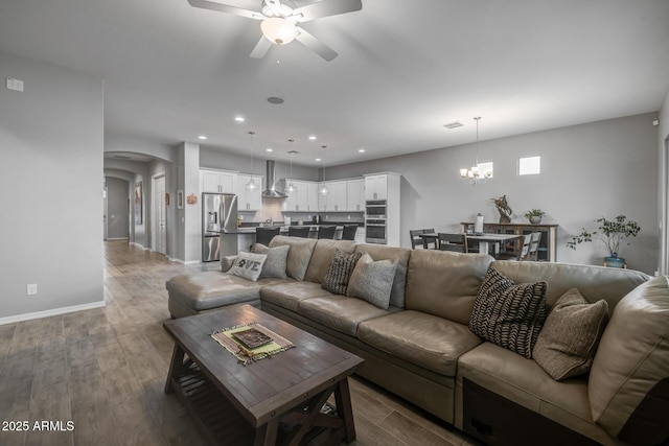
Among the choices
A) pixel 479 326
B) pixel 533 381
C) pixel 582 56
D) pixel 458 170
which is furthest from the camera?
pixel 458 170

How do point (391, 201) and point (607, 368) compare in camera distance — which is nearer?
point (607, 368)

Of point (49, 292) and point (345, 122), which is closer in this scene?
point (49, 292)

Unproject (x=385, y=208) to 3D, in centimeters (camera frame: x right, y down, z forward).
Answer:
(133, -39, 780)

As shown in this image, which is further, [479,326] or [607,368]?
[479,326]

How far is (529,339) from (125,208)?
47.1 ft

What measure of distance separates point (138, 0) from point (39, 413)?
296 centimetres

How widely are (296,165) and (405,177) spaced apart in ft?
11.9

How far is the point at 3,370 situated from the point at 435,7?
4396 millimetres

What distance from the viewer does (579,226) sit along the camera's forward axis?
538 cm

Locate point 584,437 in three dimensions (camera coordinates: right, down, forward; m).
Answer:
(1.03, 0.88, 1.22)

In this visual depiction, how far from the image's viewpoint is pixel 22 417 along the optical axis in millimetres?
1776

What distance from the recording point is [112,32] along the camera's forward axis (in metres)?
2.75

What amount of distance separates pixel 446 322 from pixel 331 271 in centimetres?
119

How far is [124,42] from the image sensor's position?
2.89m

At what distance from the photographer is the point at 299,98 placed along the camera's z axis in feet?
13.9

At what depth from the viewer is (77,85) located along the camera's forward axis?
140 inches

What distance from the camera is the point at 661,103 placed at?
431 centimetres

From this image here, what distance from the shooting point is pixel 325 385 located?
4.56 feet

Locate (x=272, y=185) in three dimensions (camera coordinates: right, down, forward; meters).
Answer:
(-1.83, -1.11, 8.73)

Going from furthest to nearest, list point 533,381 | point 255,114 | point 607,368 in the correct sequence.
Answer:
1. point 255,114
2. point 533,381
3. point 607,368

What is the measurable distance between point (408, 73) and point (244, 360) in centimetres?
340

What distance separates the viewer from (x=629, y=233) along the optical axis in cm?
481
